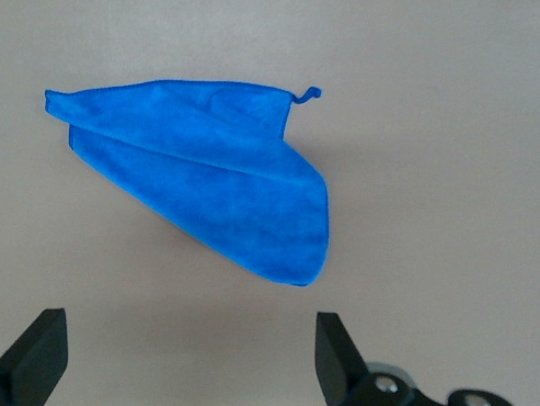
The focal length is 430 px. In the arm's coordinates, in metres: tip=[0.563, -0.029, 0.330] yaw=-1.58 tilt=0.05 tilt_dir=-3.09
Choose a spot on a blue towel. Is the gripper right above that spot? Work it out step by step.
Blue towel: at (196, 148)
Spot straight below the gripper: (209, 169)
Gap right in the picture ≈ -0.014 m
Gap up in the picture ≈ 0.025 m
Picture right, in the arm's axes = (cos(yaw), sin(yaw)) = (cos(-1.58), sin(-1.58)) = (-0.009, -1.000)
Picture up, in the arm's axes = (-sin(yaw), cos(yaw)) = (1.000, -0.009)
Move = gap right × picture right + gap up × picture up = -0.014 × (-0.009, -1.000) + 0.025 × (1.000, -0.009) = (0.025, 0.014) m
New position = tip + move = (0.563, -0.029) + (0.025, 0.014) = (0.588, -0.015) m
Distance to move = √(0.025² + 0.014²) = 0.029 m
Lined up (within 0.02 m)? 0.029 ≥ 0.02, so no
